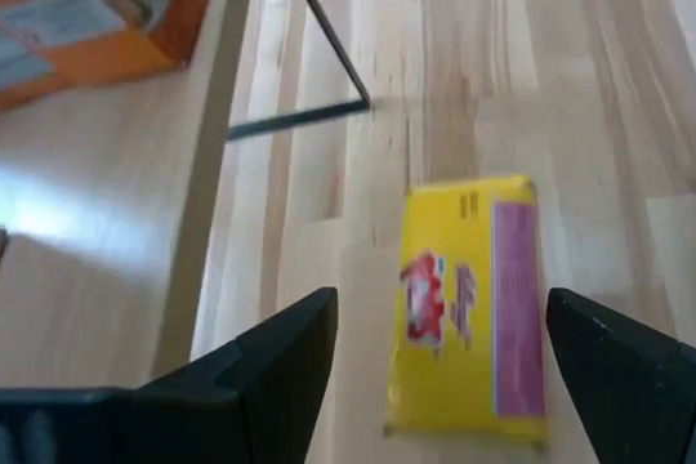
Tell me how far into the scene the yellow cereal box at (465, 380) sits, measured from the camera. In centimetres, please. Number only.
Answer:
10.1
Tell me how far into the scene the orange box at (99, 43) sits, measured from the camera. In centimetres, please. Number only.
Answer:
12.6
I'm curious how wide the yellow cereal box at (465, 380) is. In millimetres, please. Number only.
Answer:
38
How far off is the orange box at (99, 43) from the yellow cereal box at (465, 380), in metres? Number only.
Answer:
0.145
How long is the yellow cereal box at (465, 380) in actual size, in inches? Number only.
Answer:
2.6
